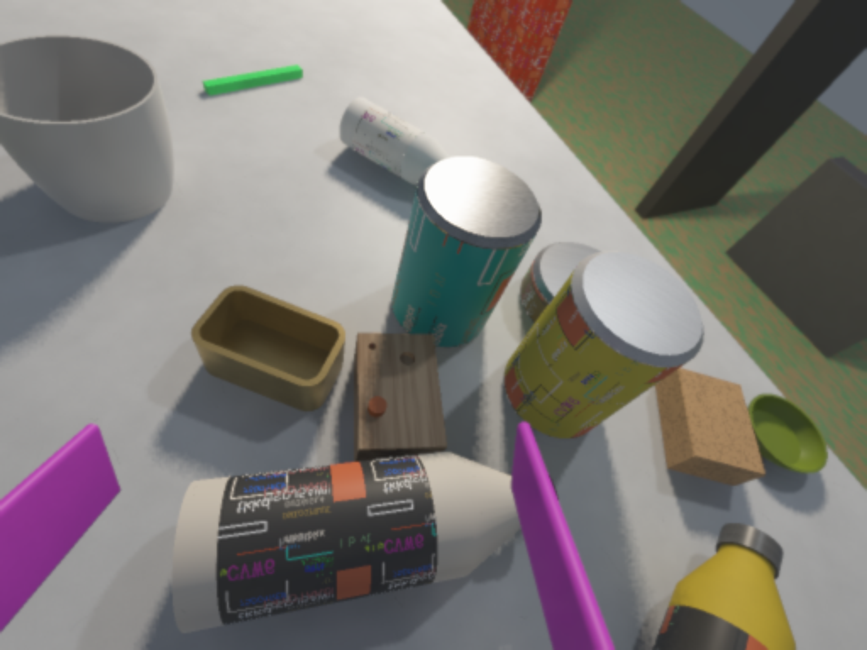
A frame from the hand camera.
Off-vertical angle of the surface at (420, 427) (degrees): 90
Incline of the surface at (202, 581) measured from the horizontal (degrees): 30
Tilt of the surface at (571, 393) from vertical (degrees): 0
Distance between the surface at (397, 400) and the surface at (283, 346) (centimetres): 9
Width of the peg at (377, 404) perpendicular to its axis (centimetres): 1
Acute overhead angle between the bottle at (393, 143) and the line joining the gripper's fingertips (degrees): 32
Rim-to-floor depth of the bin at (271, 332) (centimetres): 3
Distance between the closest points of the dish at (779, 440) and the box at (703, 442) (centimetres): 1
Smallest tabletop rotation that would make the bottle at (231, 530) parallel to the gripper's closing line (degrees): 10
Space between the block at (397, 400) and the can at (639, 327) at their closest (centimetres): 5
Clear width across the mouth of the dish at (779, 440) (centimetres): 6
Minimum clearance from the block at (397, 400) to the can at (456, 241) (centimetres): 1
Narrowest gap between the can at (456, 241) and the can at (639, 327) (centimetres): 3
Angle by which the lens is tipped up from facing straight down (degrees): 36
